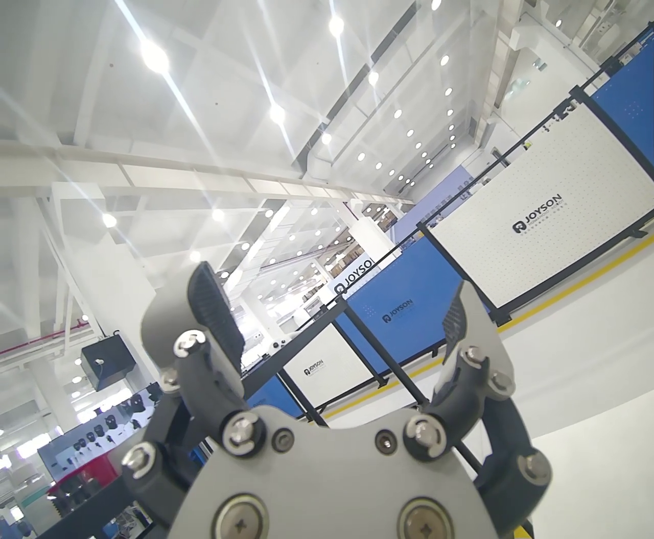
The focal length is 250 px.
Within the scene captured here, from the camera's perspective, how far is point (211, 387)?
66 millimetres

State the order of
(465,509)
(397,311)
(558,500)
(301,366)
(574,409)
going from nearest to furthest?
(465,509) < (558,500) < (574,409) < (397,311) < (301,366)

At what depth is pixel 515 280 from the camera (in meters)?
2.07

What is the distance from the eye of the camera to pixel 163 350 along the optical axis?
0.250ft

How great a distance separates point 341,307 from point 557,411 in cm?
131.5

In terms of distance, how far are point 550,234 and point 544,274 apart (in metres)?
0.34

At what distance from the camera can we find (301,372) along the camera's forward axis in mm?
3310

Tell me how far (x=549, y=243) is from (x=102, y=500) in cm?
262.0

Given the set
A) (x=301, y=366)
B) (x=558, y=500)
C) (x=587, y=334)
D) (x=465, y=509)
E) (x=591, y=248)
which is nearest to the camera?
(x=465, y=509)

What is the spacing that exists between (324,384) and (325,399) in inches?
9.47

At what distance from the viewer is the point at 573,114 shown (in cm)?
163.2

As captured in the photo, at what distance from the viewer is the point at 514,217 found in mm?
1969

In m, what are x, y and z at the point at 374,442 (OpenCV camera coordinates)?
(0.010, 0.041, 0.056)

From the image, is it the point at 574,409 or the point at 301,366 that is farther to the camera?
the point at 301,366

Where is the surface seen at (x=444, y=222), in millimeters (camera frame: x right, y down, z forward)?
(1008, -427, 2219)

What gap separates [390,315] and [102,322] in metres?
3.40

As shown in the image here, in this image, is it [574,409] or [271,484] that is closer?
[271,484]

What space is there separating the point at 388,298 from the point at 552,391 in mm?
1550

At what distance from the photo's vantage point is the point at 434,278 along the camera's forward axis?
2.36 meters

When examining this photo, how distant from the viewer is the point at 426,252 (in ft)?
7.69

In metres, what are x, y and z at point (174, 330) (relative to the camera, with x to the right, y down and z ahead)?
(-0.052, 0.020, 0.078)

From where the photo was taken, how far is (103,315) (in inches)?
109.71

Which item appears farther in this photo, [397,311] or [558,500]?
[397,311]
